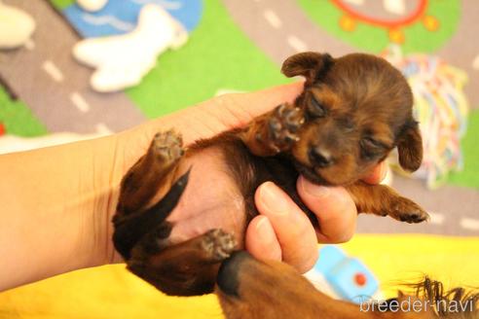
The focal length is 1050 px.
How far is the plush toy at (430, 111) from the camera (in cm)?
54.1
